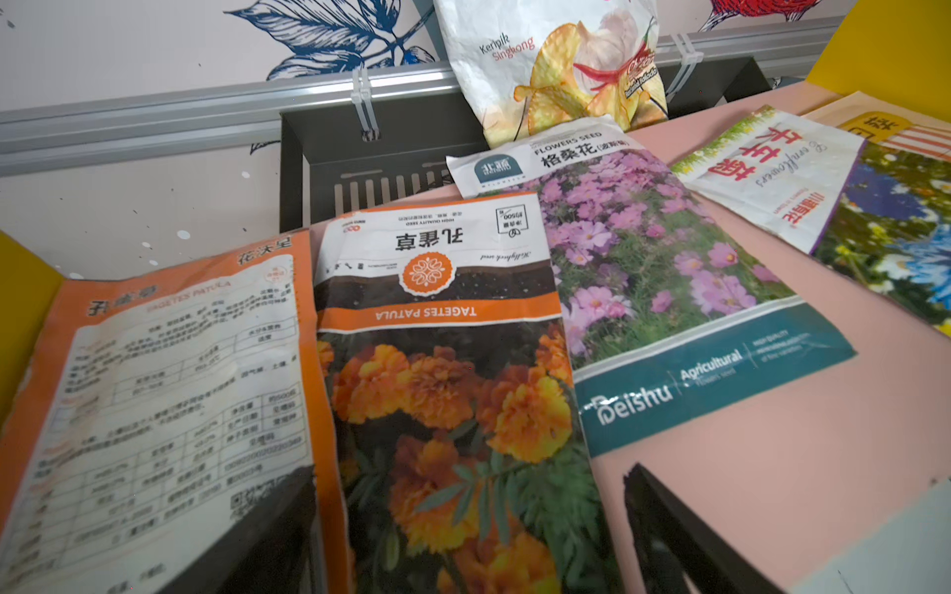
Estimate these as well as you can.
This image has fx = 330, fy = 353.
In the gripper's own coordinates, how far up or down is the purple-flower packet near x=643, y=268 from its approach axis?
1.2 inches up.
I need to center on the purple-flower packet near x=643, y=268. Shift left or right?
Right.
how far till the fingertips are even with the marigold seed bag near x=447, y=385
1.1 inches.
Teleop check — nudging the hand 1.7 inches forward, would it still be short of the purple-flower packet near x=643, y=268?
Yes.
